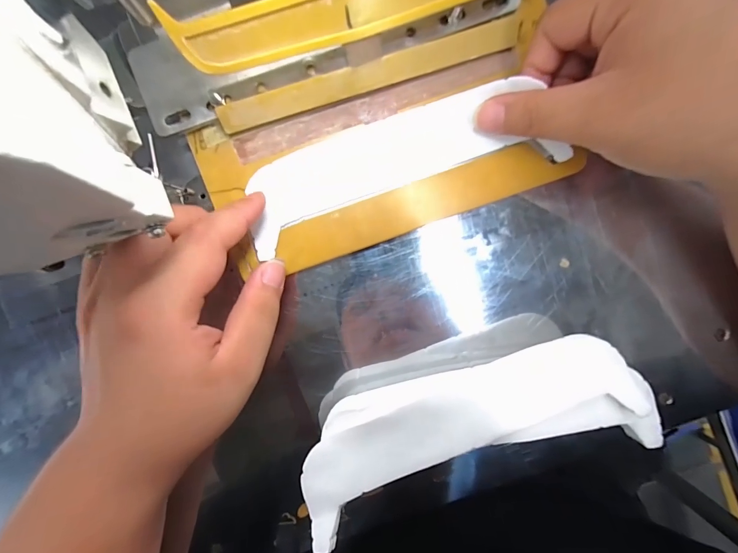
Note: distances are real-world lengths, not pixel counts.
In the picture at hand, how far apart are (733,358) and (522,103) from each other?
23.3 centimetres

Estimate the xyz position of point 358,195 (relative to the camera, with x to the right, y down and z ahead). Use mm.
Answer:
(-6, -51, 219)

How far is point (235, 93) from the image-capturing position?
0.651 ft

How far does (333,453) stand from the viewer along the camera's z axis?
19.7cm

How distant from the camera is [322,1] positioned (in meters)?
0.172

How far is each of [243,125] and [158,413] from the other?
15.8cm

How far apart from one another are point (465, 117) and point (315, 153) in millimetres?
93

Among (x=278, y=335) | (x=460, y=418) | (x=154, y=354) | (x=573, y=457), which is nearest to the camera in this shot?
(x=154, y=354)

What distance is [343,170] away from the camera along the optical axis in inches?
8.47

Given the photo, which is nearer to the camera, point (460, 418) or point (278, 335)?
point (460, 418)

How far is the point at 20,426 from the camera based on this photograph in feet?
0.766

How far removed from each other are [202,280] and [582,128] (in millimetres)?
196

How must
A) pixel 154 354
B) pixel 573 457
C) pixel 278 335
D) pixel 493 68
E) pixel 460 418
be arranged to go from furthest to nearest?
pixel 573 457 → pixel 278 335 → pixel 493 68 → pixel 460 418 → pixel 154 354

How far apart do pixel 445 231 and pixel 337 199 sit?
0.072 metres

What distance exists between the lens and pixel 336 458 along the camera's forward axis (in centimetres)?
19.7

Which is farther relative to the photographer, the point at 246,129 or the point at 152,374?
the point at 246,129

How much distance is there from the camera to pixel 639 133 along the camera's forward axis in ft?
0.518

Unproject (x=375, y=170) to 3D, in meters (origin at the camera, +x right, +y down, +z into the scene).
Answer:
(0.004, -0.065, 0.215)

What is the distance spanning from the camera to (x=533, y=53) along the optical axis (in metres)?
0.185

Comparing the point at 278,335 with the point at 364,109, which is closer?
the point at 364,109

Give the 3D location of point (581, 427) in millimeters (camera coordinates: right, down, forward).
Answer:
(125, 89, 206)

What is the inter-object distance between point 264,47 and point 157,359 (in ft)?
0.531

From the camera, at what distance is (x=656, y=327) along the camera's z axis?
23.6cm
